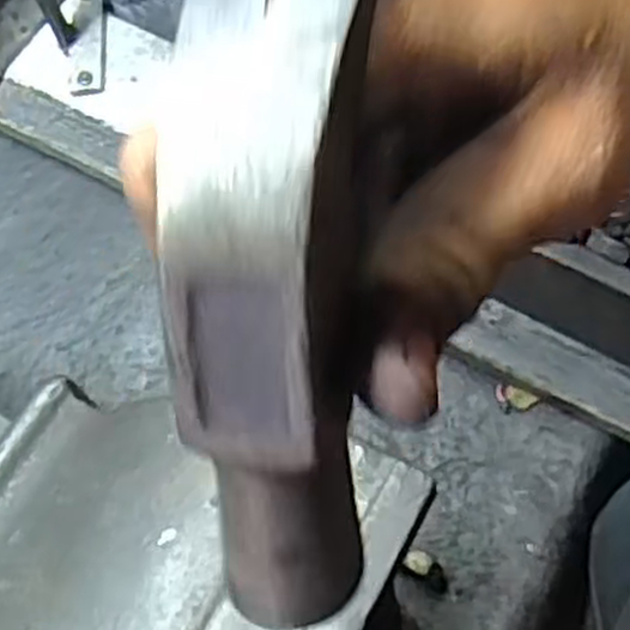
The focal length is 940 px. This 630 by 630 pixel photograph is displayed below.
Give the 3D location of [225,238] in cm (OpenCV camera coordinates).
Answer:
(-1.3, -1.1, 13.8)

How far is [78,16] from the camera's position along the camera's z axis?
734mm

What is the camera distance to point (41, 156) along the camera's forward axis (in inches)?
28.71

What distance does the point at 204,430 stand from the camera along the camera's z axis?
15.5 cm

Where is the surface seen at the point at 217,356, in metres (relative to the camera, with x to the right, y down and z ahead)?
(-0.015, 0.006, 0.147)

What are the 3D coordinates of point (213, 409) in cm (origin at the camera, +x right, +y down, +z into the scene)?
(-1.6, 1.5, 15.2)

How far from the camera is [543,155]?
167 millimetres

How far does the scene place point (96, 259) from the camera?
2.264 ft

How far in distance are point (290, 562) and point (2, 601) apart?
0.784 feet

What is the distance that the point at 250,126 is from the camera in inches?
5.43

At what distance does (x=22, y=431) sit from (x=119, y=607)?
0.403ft

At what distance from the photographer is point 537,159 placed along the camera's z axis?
0.17m

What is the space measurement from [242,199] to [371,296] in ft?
0.10

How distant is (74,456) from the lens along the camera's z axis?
1.344ft

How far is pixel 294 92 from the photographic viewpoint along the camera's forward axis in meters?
0.14

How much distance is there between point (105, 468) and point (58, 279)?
0.34 m
